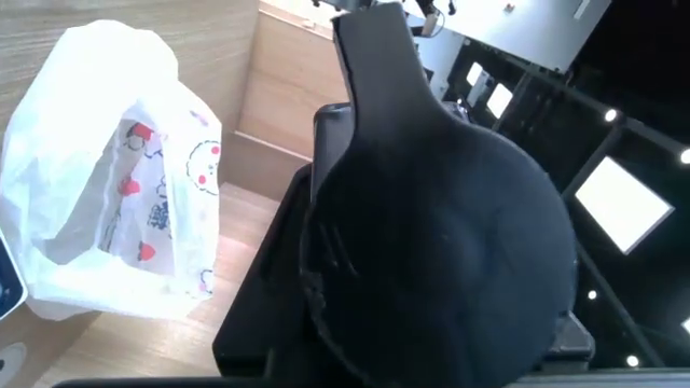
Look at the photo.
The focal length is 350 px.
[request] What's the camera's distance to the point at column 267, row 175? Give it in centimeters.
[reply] 85.0cm
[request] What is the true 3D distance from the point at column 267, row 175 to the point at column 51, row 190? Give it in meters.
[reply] 0.580m
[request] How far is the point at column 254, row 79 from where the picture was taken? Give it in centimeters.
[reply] 77.6cm
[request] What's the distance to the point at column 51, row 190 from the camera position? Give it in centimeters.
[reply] 27.3cm
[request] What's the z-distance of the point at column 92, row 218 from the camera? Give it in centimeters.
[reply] 42.4cm
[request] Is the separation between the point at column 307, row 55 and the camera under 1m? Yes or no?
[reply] yes
